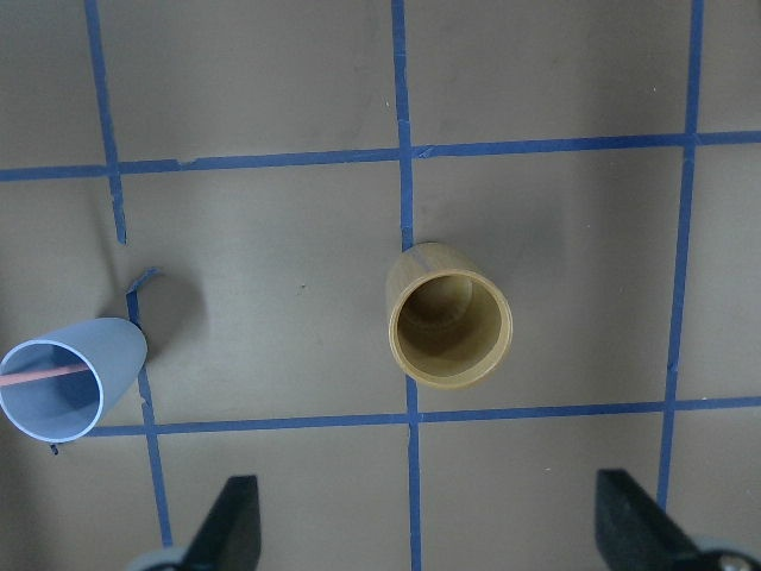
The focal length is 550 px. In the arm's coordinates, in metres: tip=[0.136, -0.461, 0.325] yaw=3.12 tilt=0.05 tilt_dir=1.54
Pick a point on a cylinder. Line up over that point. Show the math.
Cylinder: pixel (450, 320)
Spot straight below the gripper: (401, 323)
Offset right in the image ≈ 0.045 m
Offset up in the image ≈ -0.024 m
Image right, in the arm's axes = (cos(yaw), sin(yaw)) = (cos(3.12), sin(3.12)) = (-1.000, 0.022)
Image up, in the arm's axes = (-sin(yaw), cos(yaw)) = (-0.022, -1.000)
Move = offset right * image right + offset up * image up = 0.045 * (-1.000, 0.022) + (-0.024) * (-0.022, -1.000) = (-0.044, 0.025) m
Goal = tip + move = (0.136, -0.461) + (-0.044, 0.025) = (0.092, -0.436) m
Distance to move = sqrt((-0.044)^2 + 0.025^2) = 0.051 m
Lined up before the move (within 0.02 m)? 0.051 >= 0.02, so no
